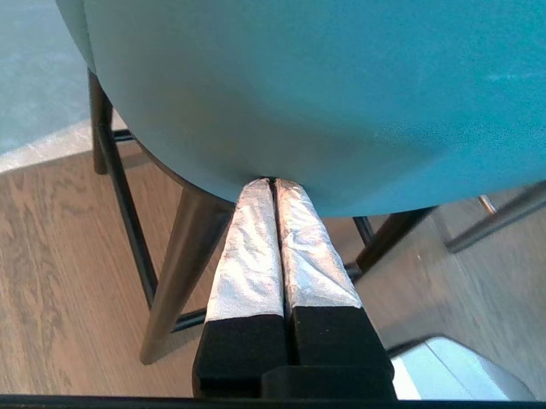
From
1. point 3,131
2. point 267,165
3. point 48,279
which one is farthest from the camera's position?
point 3,131

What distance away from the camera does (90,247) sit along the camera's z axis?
2.194ft

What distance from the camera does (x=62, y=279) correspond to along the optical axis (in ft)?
2.06

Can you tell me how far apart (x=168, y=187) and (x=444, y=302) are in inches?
26.04

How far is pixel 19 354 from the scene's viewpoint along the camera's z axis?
55.9 centimetres

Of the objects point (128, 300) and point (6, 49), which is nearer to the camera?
point (128, 300)

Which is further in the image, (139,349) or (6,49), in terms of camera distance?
(6,49)

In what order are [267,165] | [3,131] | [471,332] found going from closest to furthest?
1. [267,165]
2. [3,131]
3. [471,332]

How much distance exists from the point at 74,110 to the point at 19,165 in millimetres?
172

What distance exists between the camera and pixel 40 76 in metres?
0.80

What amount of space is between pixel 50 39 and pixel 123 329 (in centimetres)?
71.4

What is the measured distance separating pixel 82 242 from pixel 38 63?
18.11 inches

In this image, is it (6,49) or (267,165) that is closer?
(267,165)

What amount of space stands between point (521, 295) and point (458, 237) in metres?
0.21

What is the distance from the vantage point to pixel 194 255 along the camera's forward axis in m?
0.30

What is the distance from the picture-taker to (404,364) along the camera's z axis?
0.50 m

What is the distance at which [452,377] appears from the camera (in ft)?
1.67

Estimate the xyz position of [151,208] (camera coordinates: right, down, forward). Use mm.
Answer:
(-251, 8, 744)

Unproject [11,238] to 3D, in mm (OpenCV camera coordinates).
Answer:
(-474, 61, 628)

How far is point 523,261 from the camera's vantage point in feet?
3.21

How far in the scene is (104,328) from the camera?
2.029 ft

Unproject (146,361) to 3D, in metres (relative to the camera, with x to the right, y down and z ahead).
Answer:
(-0.212, 0.263, 0.599)

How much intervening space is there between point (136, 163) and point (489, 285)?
859mm
